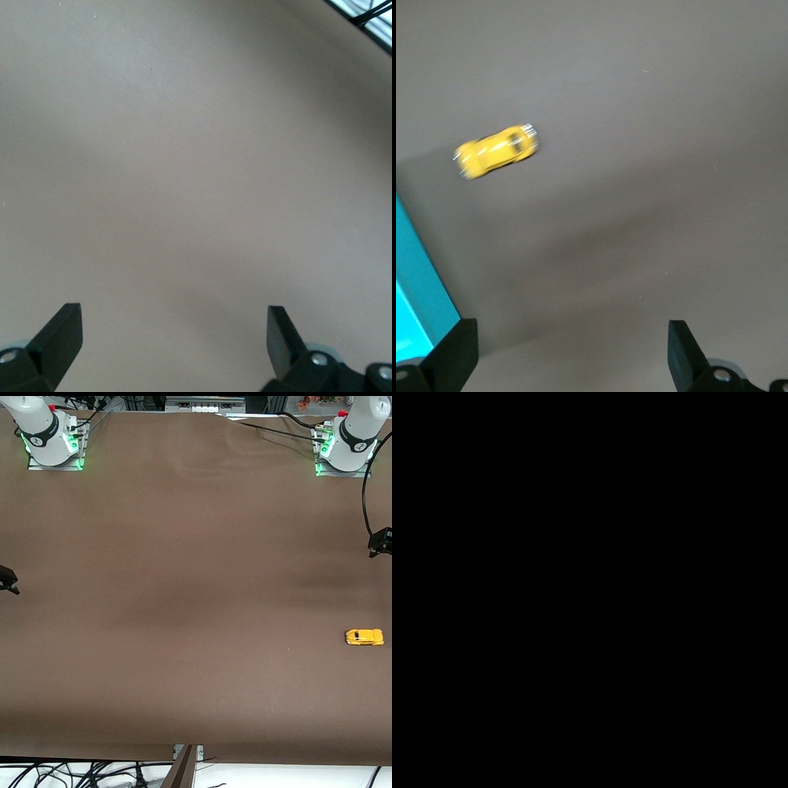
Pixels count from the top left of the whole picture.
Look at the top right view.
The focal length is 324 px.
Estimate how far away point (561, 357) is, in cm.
54.7
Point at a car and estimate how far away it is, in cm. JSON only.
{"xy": [497, 152], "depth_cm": 45.7}
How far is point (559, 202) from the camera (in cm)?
48.6
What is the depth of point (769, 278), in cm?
53.5
